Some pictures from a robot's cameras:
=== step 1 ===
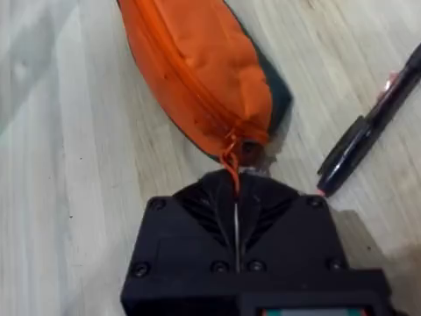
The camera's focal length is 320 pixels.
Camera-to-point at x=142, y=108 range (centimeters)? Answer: ~31.0 cm
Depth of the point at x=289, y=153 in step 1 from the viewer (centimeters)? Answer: ~22.4 cm
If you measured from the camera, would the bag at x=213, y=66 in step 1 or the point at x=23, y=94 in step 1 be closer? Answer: the bag at x=213, y=66 in step 1
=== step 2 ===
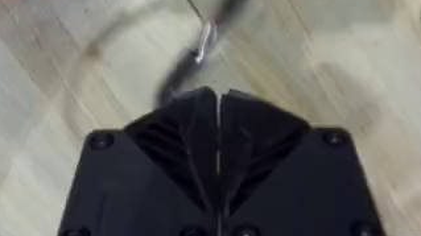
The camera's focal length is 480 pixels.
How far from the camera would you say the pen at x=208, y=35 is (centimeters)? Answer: ~37.1 cm
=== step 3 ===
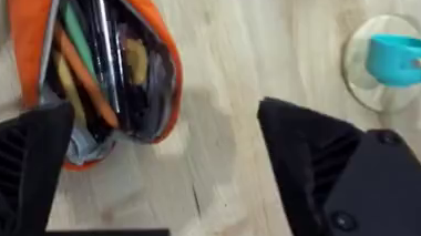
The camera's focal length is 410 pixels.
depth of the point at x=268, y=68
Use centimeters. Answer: ~40.9 cm
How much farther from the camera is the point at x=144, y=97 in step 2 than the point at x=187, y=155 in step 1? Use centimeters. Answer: 11.1 cm
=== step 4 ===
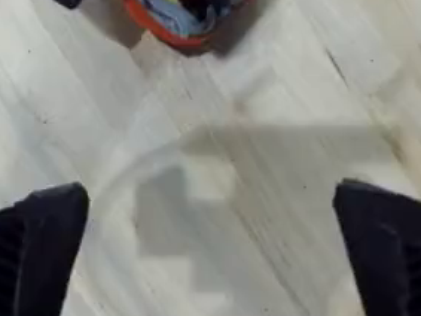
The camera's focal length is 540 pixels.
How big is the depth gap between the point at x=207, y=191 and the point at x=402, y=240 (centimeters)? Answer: ~31.0 cm
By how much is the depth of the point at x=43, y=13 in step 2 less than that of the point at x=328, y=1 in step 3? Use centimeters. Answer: 6.2 cm
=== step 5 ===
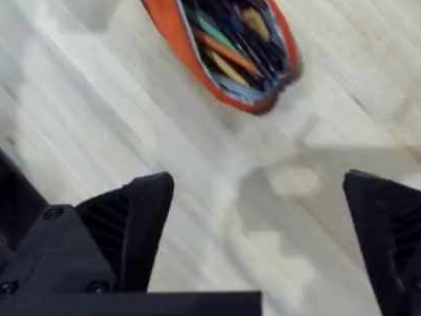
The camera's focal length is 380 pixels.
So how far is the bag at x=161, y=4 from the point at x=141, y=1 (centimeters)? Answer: ~6.6 cm
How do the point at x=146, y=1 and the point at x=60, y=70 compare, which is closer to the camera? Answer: the point at x=146, y=1
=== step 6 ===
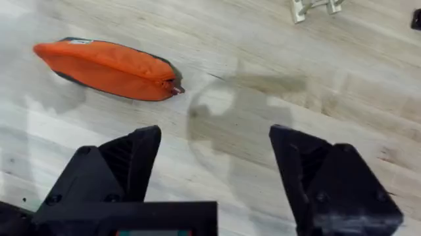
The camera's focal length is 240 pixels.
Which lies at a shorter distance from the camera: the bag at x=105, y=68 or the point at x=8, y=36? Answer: the bag at x=105, y=68
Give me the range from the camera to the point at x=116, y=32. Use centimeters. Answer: ~45.6 cm
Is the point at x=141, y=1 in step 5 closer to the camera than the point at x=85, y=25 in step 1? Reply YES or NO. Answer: NO
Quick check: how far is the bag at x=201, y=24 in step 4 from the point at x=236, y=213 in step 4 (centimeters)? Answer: ~15.6 cm
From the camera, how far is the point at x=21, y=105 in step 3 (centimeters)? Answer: ~33.7 cm
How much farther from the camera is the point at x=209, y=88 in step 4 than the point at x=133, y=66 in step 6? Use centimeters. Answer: 6.8 cm
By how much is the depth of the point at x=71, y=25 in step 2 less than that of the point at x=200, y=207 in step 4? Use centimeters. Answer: 8.8 cm
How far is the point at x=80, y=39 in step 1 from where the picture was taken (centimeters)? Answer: ~38.6 cm
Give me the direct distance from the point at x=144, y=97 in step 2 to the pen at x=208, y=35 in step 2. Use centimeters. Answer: ~7.0 cm
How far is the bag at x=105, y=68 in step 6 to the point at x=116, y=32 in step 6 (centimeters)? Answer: ~10.9 cm
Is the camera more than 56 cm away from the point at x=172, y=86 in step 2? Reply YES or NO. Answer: NO
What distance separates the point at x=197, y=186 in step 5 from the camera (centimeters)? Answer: ~47.8 cm
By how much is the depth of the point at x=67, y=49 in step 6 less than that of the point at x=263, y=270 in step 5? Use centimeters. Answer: 9.3 cm
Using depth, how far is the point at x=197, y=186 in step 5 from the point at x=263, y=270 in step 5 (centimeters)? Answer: ~13.1 cm
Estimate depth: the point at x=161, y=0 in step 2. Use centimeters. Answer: ~36.3 cm
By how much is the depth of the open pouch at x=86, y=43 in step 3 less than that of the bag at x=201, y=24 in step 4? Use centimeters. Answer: 8.4 cm
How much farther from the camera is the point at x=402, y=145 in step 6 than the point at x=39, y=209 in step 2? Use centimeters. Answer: 6.5 cm
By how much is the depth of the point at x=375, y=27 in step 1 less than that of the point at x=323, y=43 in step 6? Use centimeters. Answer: 24.5 cm
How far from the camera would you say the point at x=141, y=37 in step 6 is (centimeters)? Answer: ~45.7 cm
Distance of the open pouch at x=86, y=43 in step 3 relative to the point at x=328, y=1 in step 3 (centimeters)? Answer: ~25.2 cm
